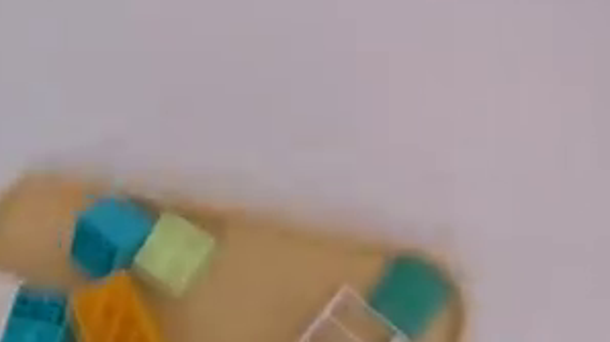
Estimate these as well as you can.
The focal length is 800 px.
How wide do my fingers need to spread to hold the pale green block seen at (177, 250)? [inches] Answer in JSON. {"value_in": 1.3}
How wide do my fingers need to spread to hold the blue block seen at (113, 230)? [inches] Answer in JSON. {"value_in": 1.4}
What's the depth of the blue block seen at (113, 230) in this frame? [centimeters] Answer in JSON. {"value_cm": 41.1}
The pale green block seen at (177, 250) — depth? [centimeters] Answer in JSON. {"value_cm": 40.9}
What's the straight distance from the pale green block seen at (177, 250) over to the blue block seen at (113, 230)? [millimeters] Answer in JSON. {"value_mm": 35}
